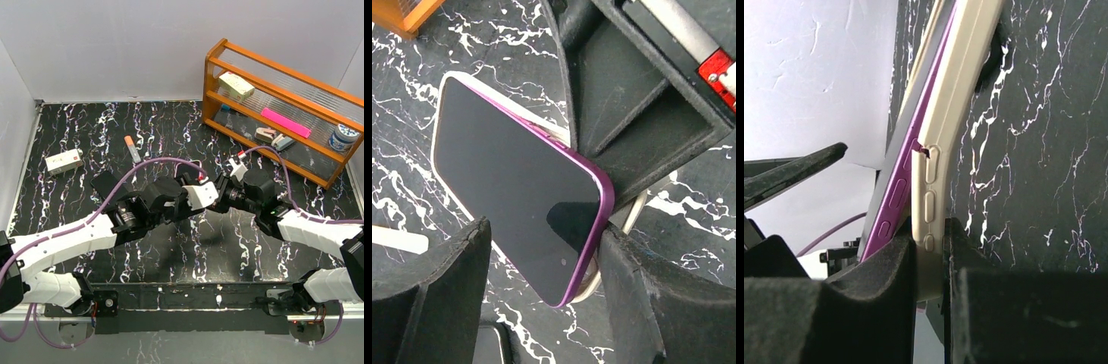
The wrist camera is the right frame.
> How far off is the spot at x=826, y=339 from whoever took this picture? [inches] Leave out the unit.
1.7
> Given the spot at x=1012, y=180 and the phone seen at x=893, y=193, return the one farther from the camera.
spot at x=1012, y=180
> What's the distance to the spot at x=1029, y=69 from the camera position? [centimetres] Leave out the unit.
28.9
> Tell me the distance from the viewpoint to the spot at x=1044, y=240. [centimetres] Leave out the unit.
27.6
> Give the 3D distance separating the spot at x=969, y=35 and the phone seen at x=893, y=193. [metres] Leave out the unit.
0.053
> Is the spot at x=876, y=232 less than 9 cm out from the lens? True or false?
false
